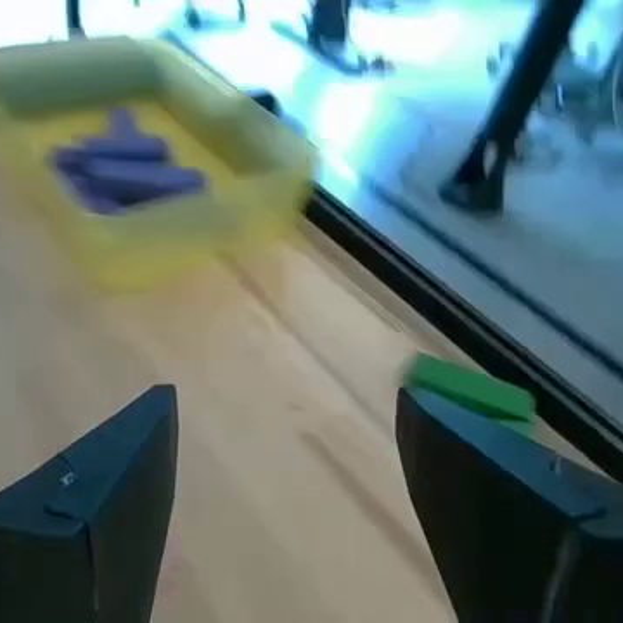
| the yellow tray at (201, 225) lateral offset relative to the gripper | left by 4 cm |
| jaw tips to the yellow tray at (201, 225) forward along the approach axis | 28 cm |
